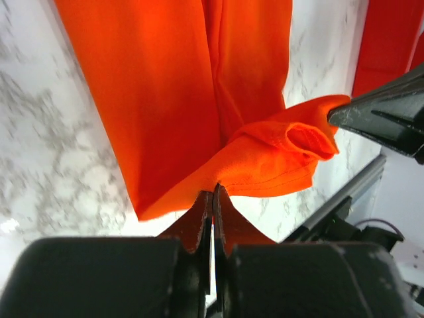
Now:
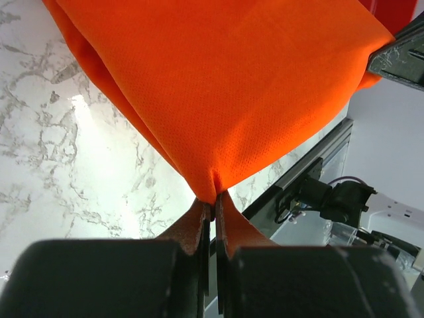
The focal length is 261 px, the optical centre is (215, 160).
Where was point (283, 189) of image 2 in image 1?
[309, 229]
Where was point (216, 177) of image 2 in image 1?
moved
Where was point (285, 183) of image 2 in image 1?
[311, 223]
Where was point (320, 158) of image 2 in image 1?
[349, 196]
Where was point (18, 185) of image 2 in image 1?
hidden
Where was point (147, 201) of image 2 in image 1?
hidden
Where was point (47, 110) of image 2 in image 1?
[104, 191]
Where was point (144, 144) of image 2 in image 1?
hidden
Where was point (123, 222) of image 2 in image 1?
hidden
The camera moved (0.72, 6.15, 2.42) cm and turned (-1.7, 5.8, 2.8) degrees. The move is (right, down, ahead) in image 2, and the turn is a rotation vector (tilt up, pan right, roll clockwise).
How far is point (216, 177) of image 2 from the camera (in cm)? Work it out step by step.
In image 1: it moved, so can't triangulate
Depth by eye ≈ 12.1 cm
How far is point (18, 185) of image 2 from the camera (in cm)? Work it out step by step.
In image 1: hidden, so can't triangulate
Depth by eye ≈ 19.1 cm
